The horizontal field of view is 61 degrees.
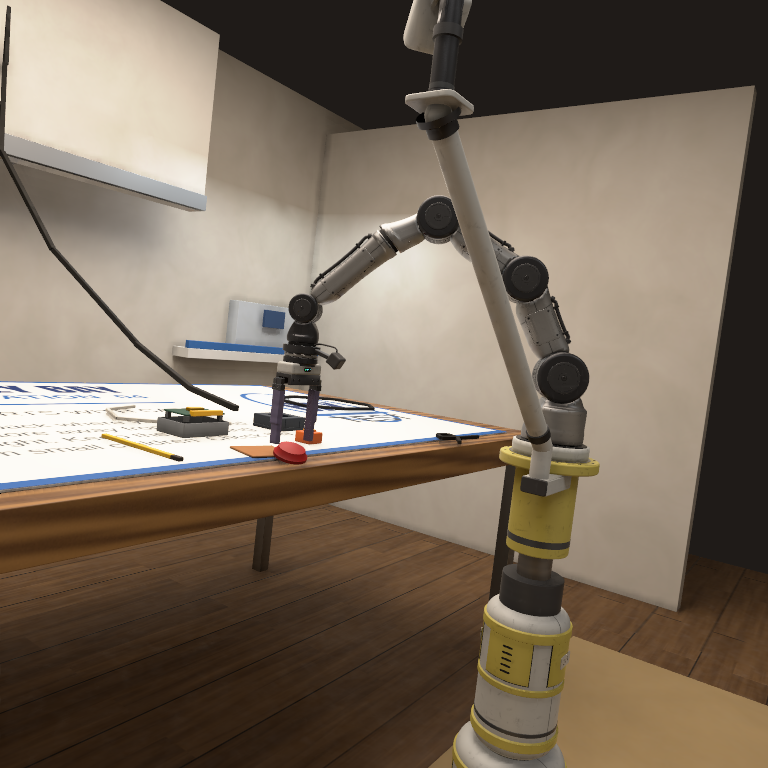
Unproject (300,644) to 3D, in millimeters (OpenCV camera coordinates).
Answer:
(-282, 880, 2200)

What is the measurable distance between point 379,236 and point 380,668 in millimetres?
1508

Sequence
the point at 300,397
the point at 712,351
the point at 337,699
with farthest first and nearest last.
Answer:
1. the point at 712,351
2. the point at 300,397
3. the point at 337,699

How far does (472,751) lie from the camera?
3.843 feet

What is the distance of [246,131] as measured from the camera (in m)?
3.589

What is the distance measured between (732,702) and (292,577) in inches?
66.20

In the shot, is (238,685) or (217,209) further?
(217,209)

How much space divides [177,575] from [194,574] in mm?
68

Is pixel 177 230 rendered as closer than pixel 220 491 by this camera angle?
No

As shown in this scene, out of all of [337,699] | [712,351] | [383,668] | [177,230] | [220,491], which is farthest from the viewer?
[177,230]

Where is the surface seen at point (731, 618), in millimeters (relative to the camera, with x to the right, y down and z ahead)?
(1549, 1046, 2904)

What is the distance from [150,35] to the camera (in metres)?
2.699

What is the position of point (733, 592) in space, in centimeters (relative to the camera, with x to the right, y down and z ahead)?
(175.2, 104.5, 326.6)

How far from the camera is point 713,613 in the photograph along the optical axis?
2940 mm

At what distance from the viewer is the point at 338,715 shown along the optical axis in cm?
181.4

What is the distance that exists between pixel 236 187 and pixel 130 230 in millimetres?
716

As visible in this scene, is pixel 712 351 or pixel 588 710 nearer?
pixel 588 710

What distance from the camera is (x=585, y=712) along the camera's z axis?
6.454 ft

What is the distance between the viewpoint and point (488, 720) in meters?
1.160

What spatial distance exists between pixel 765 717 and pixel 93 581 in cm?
239.0

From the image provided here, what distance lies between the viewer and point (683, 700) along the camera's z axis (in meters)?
2.108

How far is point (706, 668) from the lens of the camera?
2.374m

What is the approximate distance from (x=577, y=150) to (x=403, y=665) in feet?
8.133
